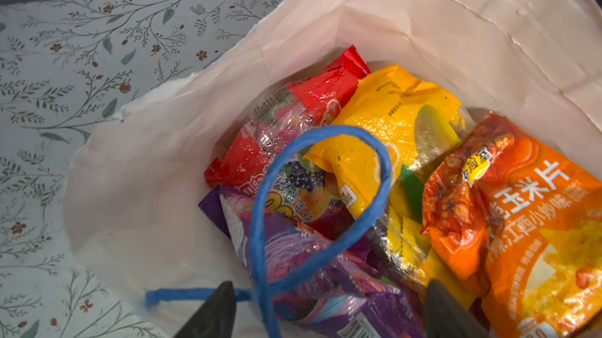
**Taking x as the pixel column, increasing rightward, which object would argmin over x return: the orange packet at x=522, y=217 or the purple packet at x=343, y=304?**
the purple packet

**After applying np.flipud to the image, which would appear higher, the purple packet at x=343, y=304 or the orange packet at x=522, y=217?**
the purple packet

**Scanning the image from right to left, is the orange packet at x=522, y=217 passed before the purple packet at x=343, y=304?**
yes

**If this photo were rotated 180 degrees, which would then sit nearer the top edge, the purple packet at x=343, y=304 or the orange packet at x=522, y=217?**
the purple packet

